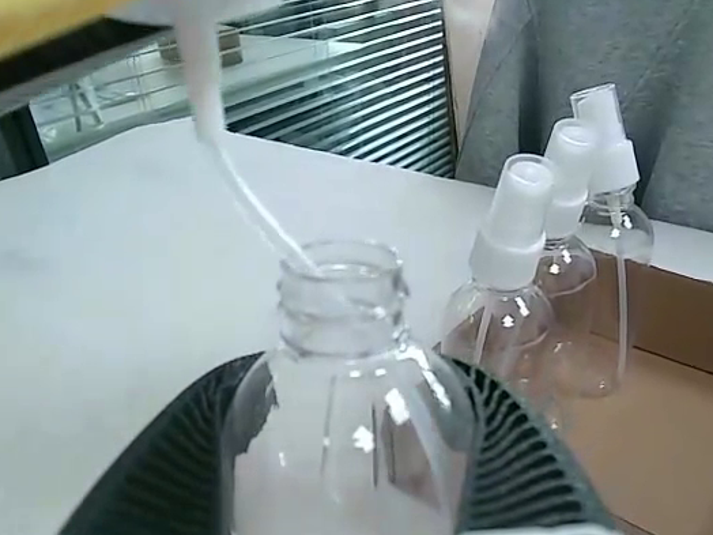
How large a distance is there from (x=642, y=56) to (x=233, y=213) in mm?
326

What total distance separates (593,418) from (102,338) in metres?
0.290

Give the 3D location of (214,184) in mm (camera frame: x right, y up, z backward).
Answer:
(-132, 77, -578)

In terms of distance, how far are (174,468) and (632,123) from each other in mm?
397

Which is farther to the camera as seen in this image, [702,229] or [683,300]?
[702,229]

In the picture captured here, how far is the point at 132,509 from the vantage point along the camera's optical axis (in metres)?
0.082

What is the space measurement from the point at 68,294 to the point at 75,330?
0.047 m

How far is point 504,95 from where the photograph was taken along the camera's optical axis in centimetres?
46.5

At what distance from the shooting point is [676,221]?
1.372 ft

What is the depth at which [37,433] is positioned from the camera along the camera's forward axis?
32.4cm

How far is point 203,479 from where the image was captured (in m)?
0.088

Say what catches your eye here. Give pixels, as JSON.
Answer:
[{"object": "upright clear bottle", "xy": [346, 429]}]

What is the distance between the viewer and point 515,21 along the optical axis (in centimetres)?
43.7

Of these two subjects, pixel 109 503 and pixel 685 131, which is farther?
pixel 685 131

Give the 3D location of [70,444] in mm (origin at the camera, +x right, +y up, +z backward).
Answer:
(-144, -89, -314)

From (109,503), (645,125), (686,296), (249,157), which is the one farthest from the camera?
(249,157)

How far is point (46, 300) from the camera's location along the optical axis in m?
0.434

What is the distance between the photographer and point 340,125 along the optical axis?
0.996m
